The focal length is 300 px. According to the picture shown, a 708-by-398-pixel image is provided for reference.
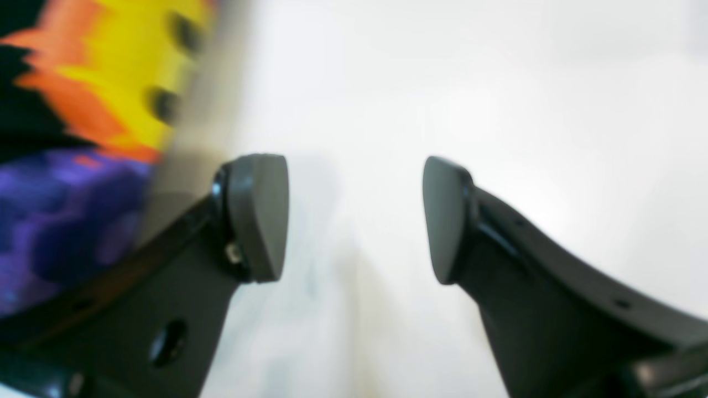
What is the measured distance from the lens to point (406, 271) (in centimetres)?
16.2

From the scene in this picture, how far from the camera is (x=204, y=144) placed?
0.523ft

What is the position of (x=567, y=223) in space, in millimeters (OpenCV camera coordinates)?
(116, 13, 164)

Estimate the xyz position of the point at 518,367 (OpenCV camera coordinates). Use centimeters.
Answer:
(3.7, 3.8, 6.8)

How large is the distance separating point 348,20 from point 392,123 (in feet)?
0.195

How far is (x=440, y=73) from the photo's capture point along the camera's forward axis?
162mm

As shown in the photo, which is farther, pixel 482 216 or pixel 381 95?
pixel 381 95

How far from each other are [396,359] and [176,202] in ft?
0.472

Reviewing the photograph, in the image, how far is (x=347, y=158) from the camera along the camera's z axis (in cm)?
16.2

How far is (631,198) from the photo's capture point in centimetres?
16.5

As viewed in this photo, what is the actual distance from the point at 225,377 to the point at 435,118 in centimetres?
17.7

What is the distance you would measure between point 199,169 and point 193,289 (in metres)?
0.104

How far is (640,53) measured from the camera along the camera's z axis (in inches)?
6.44

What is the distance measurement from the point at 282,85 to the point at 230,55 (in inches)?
1.23

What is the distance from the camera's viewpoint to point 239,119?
16.0 cm

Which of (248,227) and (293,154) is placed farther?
(293,154)

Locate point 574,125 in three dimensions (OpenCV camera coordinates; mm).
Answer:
(119, -40, 164)

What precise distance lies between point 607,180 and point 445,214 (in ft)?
0.438

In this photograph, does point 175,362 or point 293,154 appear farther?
point 293,154

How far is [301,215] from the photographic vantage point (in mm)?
161

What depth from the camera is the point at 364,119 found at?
0.530 ft
